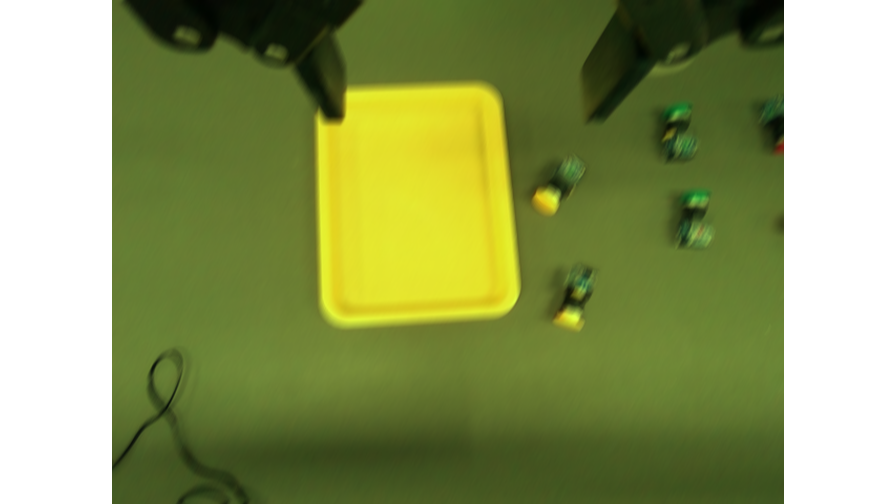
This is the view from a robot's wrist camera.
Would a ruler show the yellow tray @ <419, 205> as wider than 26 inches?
No
